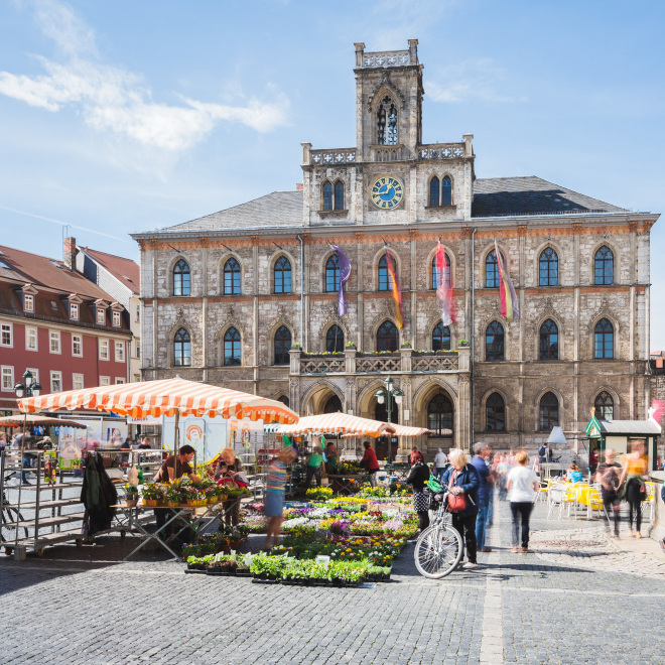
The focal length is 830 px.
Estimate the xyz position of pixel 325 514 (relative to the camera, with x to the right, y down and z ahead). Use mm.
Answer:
(-146, 4064, 18484)

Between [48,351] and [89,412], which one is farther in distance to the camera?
[48,351]

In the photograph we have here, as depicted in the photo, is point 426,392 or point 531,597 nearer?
point 531,597

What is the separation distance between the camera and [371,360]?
133ft

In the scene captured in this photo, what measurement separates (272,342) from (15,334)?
1766cm

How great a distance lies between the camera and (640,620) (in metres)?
9.42

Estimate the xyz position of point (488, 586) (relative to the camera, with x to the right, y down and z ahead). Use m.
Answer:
(2.13, 3.49, 11.34)

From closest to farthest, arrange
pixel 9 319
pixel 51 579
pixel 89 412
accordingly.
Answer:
pixel 51 579
pixel 89 412
pixel 9 319

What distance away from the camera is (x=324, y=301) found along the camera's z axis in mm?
43250

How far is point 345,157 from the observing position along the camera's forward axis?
43406mm

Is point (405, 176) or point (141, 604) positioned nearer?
point (141, 604)

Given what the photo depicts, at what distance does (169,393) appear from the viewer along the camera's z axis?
14164 millimetres

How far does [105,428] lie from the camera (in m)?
34.7

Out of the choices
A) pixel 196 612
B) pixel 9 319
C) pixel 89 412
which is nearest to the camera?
pixel 196 612

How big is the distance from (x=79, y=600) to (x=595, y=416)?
3445 cm

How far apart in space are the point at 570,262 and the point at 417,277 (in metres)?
7.67

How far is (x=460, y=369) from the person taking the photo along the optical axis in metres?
39.5

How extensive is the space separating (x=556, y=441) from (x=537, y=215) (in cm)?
1280

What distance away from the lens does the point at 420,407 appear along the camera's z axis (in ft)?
139

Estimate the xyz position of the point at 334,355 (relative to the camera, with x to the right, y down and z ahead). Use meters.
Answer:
(0.08, 1.13, 41.19)

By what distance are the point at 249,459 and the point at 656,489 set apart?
22155 millimetres

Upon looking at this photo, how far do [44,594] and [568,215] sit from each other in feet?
117

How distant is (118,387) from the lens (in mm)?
15000
